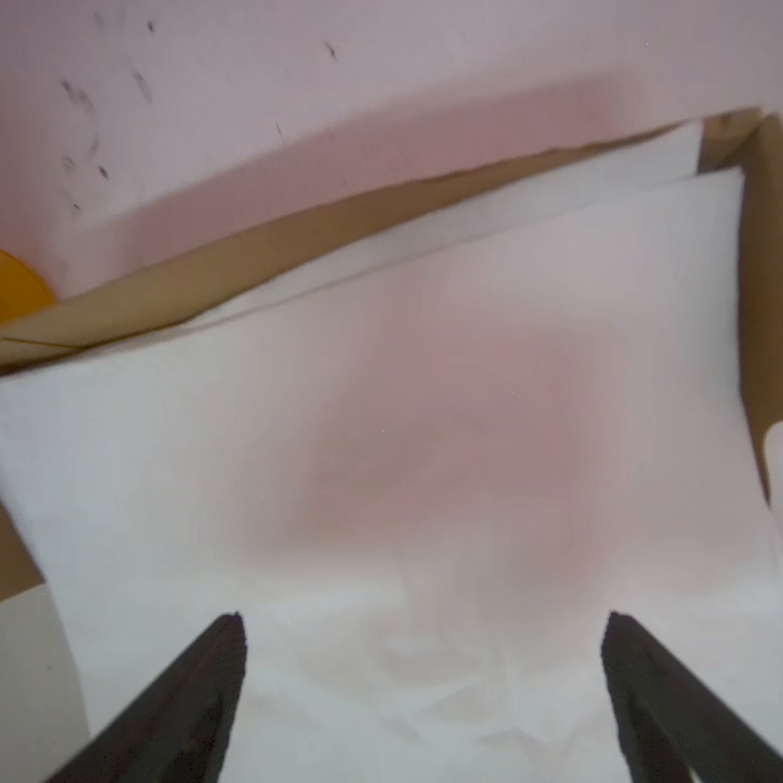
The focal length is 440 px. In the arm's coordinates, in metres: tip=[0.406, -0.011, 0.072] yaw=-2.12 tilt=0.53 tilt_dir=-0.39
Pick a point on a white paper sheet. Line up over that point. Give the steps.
White paper sheet: pixel (437, 460)
Where the gripper would land: (433, 595)
Gap right in the image ≈ 0.001 m
Gap up in the image ≈ 0.035 m
Image right, in the arm's axes = (cos(yaw), sin(yaw)) = (cos(-2.12), sin(-2.12)) = (-0.522, -0.853)
Image up, in the arm's axes = (-sin(yaw), cos(yaw)) = (0.853, -0.522)
Move = gap right × image right + gap up × image up = 0.001 × (-0.522, -0.853) + 0.035 × (0.853, -0.522) = (0.029, -0.019) m
Target = tip + move = (0.406, -0.011) + (0.029, -0.019) = (0.435, -0.030) m
Length of the move = √(0.029² + (-0.019)²) = 0.035 m
Lined up before moving (within 0.02 m)? 0.035 ≥ 0.02, so no
